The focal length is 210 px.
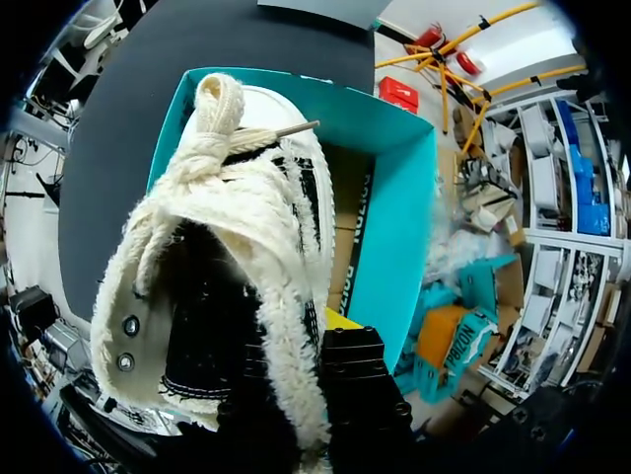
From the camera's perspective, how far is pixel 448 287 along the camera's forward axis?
1176 millimetres

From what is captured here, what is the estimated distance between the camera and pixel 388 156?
0.286 m

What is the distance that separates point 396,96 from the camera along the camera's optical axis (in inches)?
42.61

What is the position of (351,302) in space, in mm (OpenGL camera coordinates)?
(56, -108, -316)

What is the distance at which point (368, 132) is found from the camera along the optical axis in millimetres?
254

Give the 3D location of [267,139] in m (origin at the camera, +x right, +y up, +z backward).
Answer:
(-0.021, 0.041, -0.082)

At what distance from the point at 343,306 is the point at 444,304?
1.213 meters

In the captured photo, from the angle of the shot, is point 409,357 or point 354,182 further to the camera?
point 409,357

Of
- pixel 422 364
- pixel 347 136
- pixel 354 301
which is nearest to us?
pixel 347 136

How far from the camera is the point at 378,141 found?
27.2 centimetres

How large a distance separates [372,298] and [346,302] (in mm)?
63

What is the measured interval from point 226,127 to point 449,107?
2.100 meters

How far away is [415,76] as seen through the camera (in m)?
1.210

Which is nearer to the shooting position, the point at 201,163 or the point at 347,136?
the point at 201,163

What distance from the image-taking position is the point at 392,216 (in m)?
0.265

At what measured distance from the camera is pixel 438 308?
1.141 m

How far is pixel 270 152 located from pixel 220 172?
0.024 meters
